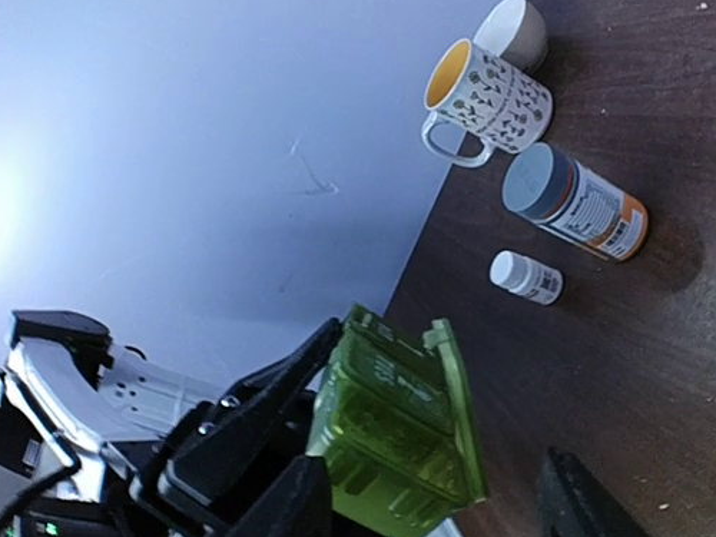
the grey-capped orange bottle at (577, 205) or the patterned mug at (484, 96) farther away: The patterned mug.
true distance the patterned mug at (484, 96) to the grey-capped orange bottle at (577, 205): 20.5cm.
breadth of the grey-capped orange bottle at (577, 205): 5.0cm.
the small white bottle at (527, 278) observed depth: 39.2cm.
